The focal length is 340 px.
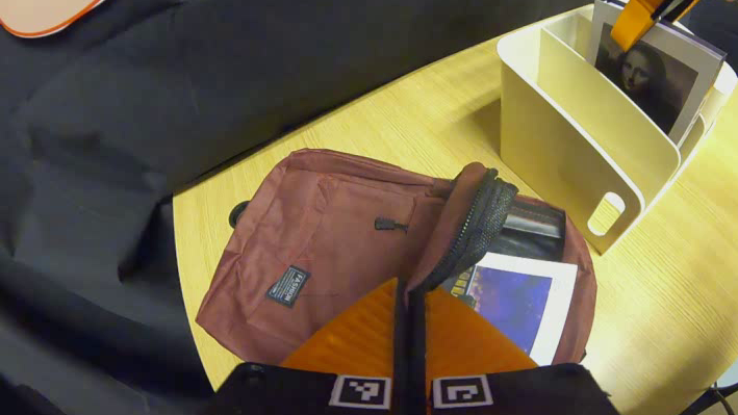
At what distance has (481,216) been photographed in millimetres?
160

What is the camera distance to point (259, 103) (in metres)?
0.442

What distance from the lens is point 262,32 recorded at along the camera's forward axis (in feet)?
1.108

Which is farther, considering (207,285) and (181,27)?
(207,285)

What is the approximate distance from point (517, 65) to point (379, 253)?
294 mm

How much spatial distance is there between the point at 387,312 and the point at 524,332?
0.726 ft

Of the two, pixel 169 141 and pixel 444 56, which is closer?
pixel 169 141

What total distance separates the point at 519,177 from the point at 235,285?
0.395 meters

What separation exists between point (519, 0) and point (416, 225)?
19.61 inches

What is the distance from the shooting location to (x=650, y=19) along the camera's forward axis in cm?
17.5

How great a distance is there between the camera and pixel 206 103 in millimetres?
397

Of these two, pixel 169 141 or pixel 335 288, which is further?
pixel 169 141

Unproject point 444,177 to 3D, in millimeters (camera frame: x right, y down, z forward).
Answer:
(105, -46, 449)

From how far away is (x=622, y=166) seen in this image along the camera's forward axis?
0.323m

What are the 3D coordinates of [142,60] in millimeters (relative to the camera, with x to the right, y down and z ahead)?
(-281, -182, 295)

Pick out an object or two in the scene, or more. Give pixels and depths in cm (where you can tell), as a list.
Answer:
- schoolbag (315,240): 35.5 cm
- desk (702,271)

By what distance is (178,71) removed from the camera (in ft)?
1.089

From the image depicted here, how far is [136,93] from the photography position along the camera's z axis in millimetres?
329
